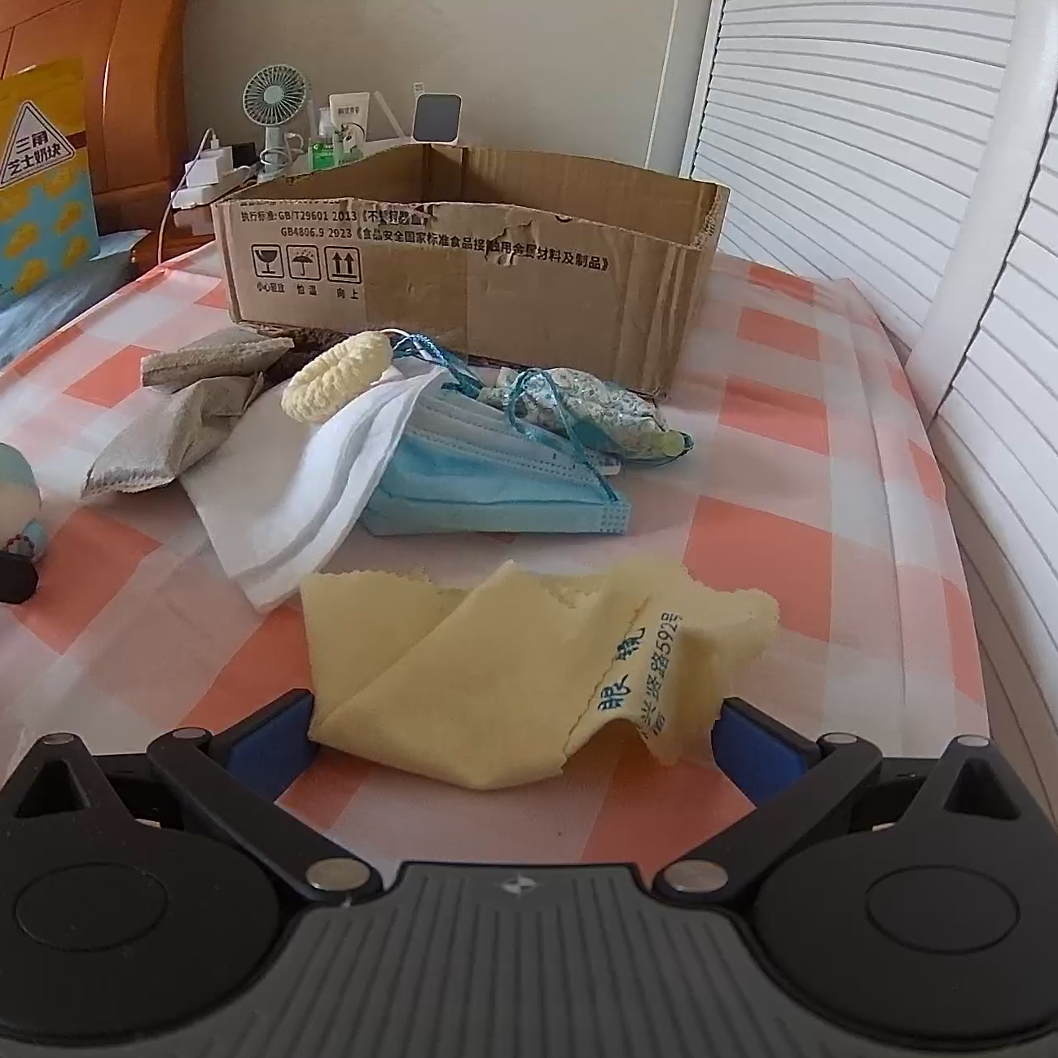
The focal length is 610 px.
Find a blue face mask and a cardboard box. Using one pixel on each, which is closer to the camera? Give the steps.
Blue face mask: pixel (464, 472), depth: about 18.9 cm
Cardboard box: pixel (532, 259), depth: about 23.5 cm
Compare the depths: 18.9 < 23.5
Closer to the camera: blue face mask
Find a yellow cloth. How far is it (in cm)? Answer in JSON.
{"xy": [478, 689], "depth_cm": 14.0}
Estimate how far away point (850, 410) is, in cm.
29.0
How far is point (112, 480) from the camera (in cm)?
19.3
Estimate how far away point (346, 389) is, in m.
0.203
